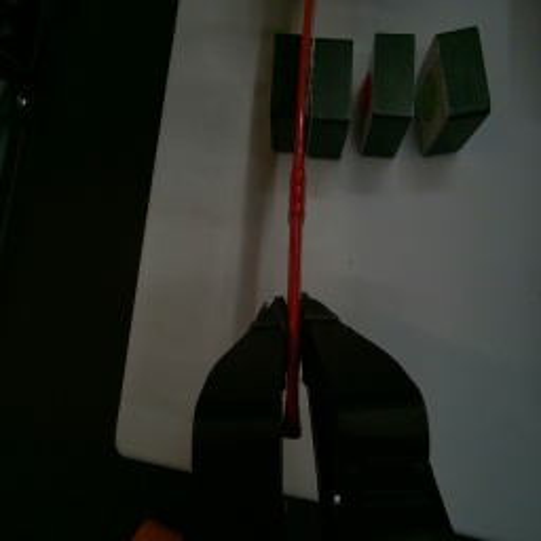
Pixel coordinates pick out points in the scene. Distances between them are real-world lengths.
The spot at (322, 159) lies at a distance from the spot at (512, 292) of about 12 cm.
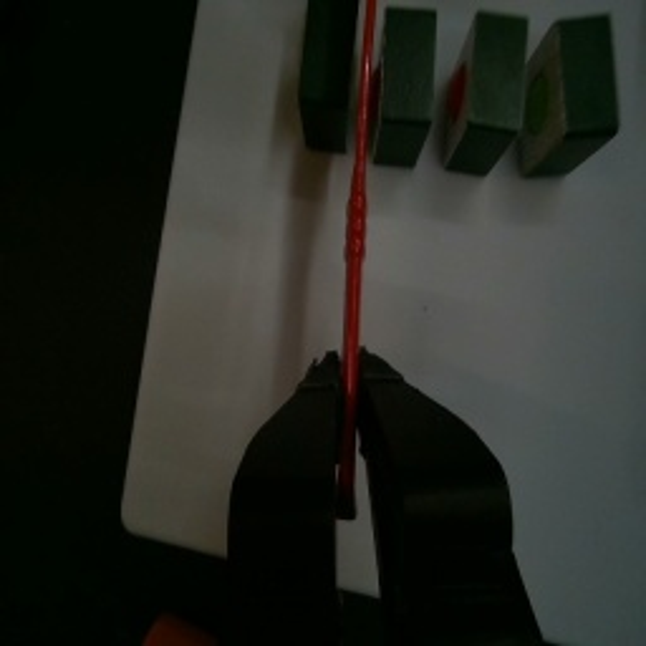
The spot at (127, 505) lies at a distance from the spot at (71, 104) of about 15 cm.
